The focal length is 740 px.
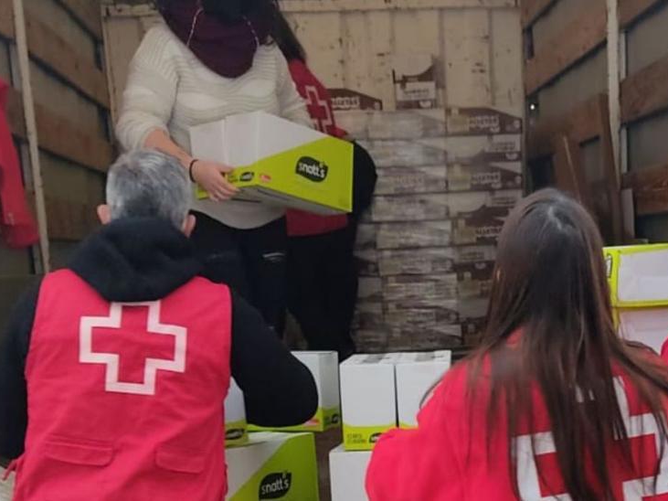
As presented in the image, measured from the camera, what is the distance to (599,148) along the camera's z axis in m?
3.76

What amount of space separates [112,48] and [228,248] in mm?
2749

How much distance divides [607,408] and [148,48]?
2.14 metres

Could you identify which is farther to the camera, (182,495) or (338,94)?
(338,94)

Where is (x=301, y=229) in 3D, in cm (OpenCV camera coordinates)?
(-18, -12, 418)

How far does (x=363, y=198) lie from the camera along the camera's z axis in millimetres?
4591

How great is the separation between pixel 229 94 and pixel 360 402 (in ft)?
4.16

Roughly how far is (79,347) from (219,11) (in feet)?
4.74

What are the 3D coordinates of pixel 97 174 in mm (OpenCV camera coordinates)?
(-1472, -479, 4868)

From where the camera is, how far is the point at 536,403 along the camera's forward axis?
1164 mm

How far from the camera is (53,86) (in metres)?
4.20

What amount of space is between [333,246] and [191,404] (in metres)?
2.76

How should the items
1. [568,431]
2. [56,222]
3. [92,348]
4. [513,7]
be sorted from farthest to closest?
[513,7] → [56,222] → [92,348] → [568,431]

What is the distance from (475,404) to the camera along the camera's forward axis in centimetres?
119

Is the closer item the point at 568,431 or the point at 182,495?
the point at 568,431

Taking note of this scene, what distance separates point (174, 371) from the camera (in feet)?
5.56

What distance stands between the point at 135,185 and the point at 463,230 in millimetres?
3282

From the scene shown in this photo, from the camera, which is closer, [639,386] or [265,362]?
[639,386]

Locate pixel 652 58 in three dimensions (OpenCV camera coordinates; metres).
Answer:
(1.42, -0.86, 3.20)

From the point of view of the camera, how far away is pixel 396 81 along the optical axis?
495cm

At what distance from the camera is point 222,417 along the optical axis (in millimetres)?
1838

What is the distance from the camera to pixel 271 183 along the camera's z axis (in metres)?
2.50

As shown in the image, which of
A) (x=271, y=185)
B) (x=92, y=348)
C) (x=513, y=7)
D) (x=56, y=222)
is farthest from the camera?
(x=513, y=7)
